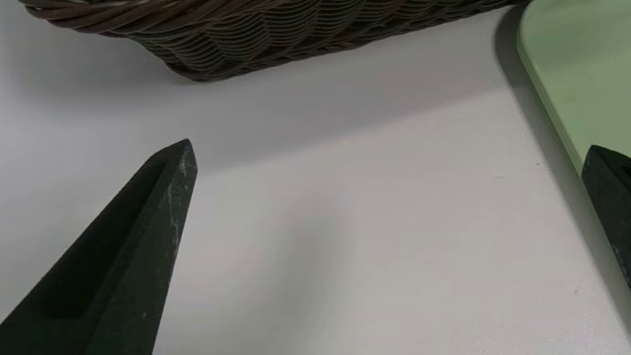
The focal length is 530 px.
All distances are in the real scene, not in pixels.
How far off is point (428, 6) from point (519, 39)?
52 millimetres

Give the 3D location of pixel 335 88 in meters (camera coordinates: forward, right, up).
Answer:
(0.266, 0.011, 0.045)

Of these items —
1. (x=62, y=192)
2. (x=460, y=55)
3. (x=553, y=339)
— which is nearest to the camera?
(x=553, y=339)

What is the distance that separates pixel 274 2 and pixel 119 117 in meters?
0.13

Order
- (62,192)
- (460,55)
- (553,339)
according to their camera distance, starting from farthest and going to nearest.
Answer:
(460,55) → (62,192) → (553,339)

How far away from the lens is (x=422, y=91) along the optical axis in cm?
26.4

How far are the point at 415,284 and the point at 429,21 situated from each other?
0.450 feet

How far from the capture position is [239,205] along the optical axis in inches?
9.59

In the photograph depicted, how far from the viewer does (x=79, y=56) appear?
0.28m

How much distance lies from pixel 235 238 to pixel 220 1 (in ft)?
0.36

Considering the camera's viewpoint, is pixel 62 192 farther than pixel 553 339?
Yes

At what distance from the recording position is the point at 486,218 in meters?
0.24

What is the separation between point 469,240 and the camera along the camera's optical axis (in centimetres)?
23.3

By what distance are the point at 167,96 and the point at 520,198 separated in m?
0.18

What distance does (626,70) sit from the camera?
261 millimetres

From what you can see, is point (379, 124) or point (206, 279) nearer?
point (206, 279)

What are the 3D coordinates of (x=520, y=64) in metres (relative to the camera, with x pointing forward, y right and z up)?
(0.270, 0.108, 0.060)

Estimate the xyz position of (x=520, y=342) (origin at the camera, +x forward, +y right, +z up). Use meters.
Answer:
(0.215, 0.087, -0.069)

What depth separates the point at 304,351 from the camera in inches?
8.56

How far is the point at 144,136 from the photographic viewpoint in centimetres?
25.9

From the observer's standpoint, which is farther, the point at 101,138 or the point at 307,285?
the point at 101,138

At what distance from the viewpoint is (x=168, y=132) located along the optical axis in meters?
0.26

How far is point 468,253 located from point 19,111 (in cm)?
22.7
